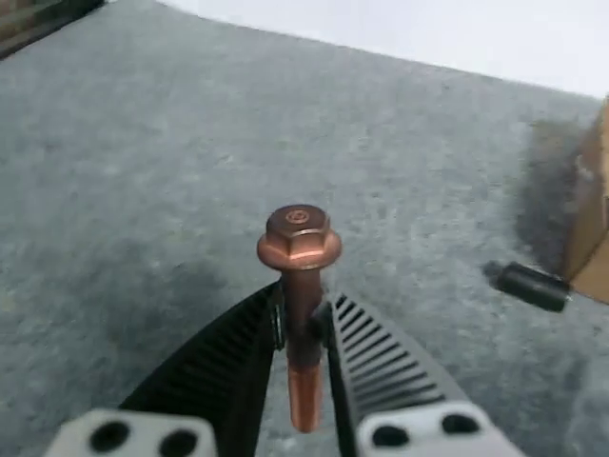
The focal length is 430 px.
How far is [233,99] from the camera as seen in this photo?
0.381 metres

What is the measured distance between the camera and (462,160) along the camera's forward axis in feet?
1.085

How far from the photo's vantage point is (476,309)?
0.797ft

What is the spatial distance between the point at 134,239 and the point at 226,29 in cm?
29.6

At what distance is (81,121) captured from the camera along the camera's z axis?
357 millimetres

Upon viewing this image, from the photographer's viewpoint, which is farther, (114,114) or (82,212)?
(114,114)

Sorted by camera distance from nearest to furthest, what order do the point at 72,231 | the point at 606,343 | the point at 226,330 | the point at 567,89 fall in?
the point at 226,330
the point at 606,343
the point at 72,231
the point at 567,89

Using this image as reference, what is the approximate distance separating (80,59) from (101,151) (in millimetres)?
152

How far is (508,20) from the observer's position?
0.383 meters

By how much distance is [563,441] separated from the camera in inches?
7.80

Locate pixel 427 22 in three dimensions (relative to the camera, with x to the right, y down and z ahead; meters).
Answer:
(0.117, -0.196, 0.409)

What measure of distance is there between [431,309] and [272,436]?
109 millimetres

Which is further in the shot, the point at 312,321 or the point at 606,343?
the point at 606,343

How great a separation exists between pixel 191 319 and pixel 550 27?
1.254 feet

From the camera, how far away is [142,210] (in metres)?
0.292

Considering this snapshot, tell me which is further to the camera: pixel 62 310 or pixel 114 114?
pixel 114 114

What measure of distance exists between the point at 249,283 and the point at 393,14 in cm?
31.2

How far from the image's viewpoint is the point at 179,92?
0.386 m

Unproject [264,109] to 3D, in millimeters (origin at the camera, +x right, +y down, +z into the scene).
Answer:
(-35, -103, 370)

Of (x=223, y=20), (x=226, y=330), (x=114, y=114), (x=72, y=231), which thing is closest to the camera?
(x=226, y=330)

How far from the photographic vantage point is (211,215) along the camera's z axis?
0.944ft

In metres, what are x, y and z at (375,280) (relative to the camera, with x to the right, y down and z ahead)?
(0.042, 0.030, 0.254)

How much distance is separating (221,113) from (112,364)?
0.734 ft
